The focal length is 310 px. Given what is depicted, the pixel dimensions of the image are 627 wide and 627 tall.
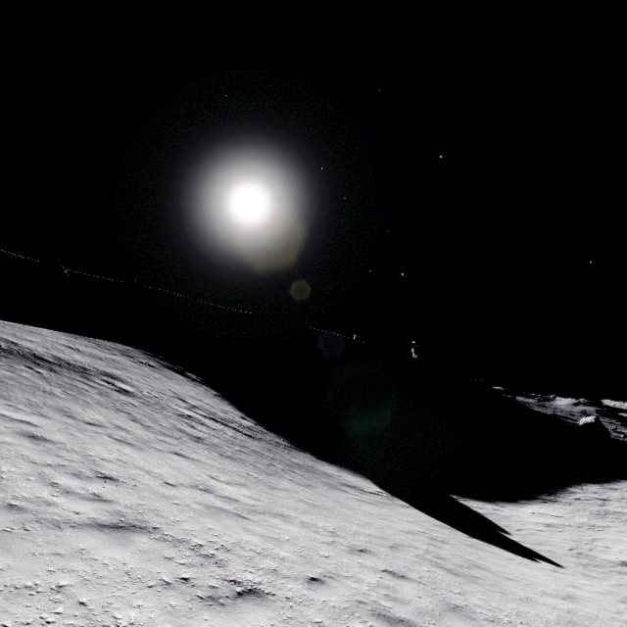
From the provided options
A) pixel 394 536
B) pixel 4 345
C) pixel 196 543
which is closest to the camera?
pixel 196 543

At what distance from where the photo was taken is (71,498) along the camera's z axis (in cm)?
516

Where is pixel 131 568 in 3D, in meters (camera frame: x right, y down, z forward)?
(-2.22, 3.12, 3.84)

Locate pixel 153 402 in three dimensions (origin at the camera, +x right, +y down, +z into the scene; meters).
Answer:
(-8.45, 4.68, 16.55)

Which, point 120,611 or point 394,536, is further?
point 394,536

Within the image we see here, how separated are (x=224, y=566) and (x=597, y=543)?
19.4 meters

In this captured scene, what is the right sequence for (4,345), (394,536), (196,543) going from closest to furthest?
(196,543), (394,536), (4,345)

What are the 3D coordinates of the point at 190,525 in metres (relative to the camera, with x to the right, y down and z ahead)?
(-2.18, 3.76, 5.55)

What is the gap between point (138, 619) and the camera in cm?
308

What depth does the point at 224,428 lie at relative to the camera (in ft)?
57.3

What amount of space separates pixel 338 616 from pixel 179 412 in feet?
47.8

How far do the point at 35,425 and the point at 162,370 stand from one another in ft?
64.4

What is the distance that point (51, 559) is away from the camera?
139 inches

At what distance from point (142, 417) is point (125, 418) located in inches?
44.3

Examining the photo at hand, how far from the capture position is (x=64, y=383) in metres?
13.1

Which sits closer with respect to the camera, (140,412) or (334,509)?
(334,509)

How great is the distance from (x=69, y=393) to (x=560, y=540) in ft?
73.3

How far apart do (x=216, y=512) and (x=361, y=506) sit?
25.2 feet

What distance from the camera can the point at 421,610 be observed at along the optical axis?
5.15m

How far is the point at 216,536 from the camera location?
5449mm

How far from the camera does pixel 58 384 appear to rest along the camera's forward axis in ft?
41.3

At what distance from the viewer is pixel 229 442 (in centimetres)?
1495

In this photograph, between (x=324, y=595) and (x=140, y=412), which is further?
(x=140, y=412)
